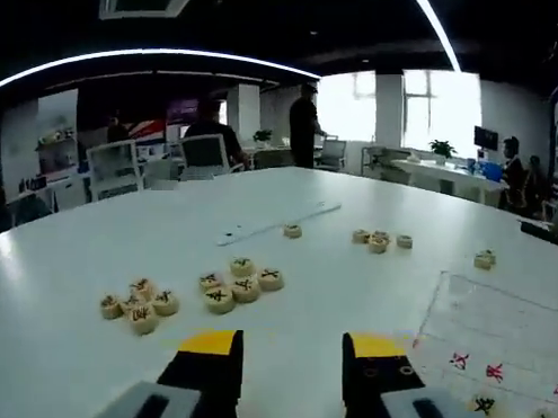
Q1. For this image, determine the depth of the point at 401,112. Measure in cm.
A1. approximately 402.1 centimeters

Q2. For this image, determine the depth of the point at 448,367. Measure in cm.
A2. approximately 11.3 centimeters

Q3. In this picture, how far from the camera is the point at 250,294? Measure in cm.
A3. approximately 21.2 centimeters

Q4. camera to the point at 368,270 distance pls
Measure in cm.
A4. approximately 25.9 centimeters

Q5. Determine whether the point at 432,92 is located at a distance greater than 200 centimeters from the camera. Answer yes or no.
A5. yes

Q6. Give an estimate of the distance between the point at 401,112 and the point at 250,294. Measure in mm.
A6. approximately 4968 millimeters

